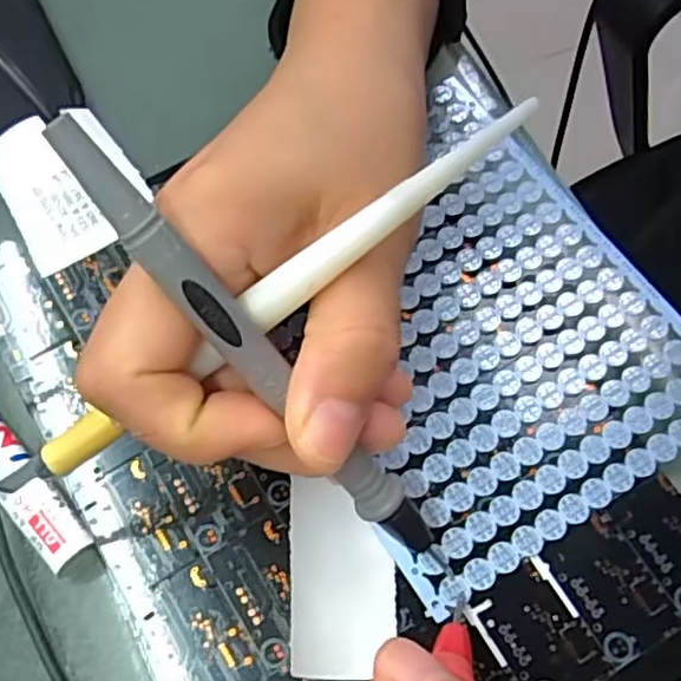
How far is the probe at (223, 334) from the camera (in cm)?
16.5
